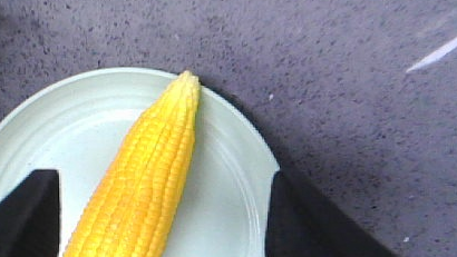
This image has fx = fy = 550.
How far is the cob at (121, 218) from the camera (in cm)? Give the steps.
Physical span ≈ 4.8 cm
Edge pixels: (87, 204), (167, 237)
Span in pixels = √((167 − 87)² + (237 − 204)²) = 87 px
Depth = focal length × physical span ÷ span in pixels = 550 × 4.8 ÷ 87 = 30.3 cm
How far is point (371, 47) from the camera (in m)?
0.385
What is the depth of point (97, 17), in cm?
38.0
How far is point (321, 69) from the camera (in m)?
0.380
